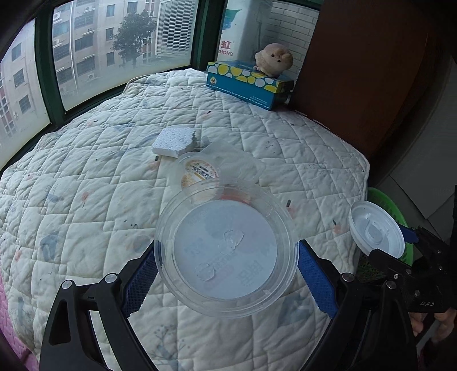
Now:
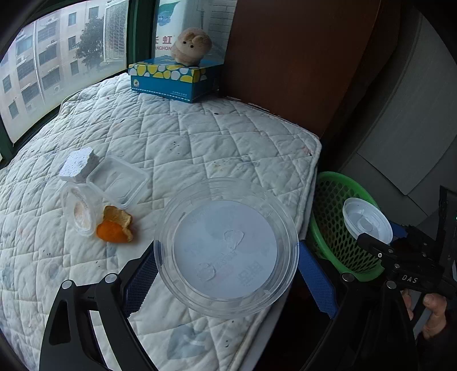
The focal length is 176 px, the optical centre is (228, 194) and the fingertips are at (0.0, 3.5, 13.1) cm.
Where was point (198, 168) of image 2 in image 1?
[292, 167]
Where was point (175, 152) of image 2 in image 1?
[271, 150]
